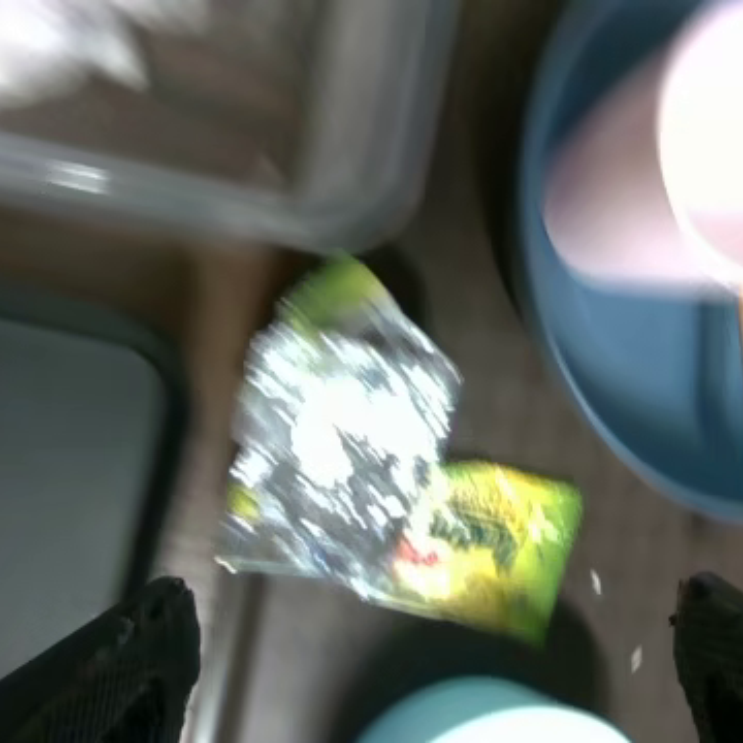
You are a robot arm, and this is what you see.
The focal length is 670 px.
### Suppose the foil wrapper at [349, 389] got nudged directly away from the pink cup. Would it move to the left or right in the image?
A. right
B. left
B. left

### Sorting the pink cup and the foil wrapper by pixel row counted from the top, smallest first, which ends up first in the list: the foil wrapper or the pink cup?
A. the foil wrapper
B. the pink cup
B. the pink cup

### Should I advise someone starting from the foil wrapper to search to the right in the image for the pink cup?
A. no
B. yes
B. yes

